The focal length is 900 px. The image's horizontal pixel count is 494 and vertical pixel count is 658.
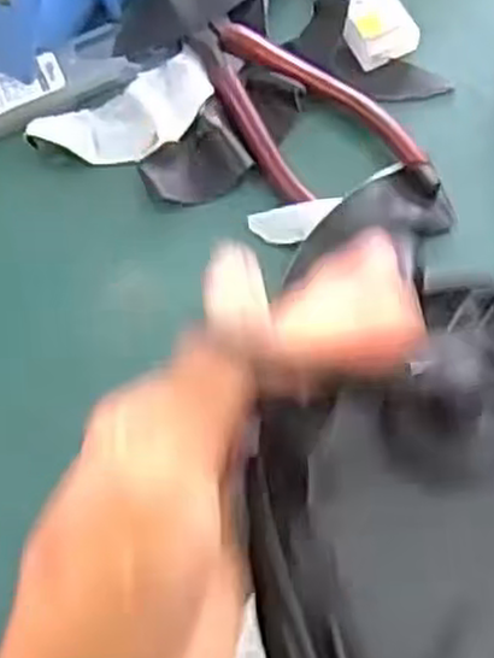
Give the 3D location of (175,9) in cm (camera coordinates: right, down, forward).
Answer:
(-2.9, -13.3, 37.0)

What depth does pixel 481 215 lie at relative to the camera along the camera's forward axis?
0.342 m

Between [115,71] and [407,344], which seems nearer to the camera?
[407,344]

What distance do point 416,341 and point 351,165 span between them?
161 mm

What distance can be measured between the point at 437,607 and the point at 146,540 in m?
0.106

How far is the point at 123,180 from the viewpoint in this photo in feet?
1.174

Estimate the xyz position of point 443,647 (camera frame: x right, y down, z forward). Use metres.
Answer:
(0.056, 0.090, 0.254)

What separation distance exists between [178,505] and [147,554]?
12 mm

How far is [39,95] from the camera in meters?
0.365

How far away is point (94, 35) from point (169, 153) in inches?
2.51

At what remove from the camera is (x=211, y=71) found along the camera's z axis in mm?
363

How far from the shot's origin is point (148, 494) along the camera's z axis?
0.636 ft

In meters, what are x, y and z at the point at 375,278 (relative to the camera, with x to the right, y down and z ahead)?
(0.035, -0.014, 0.241)

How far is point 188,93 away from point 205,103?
12mm

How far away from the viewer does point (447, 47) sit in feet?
1.201

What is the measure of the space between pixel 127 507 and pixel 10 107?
0.224 m

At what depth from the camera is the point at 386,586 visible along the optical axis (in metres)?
0.257

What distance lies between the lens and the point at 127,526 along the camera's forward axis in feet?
0.634

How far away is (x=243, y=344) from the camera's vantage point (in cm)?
20.7
